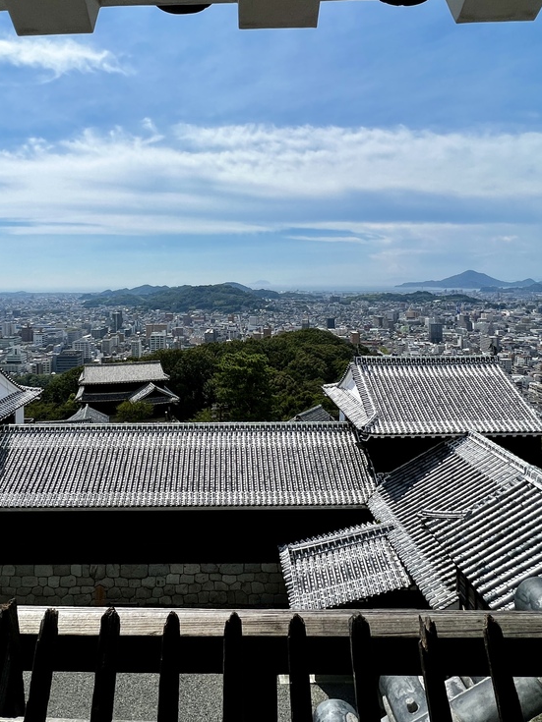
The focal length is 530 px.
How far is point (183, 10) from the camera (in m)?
1.972
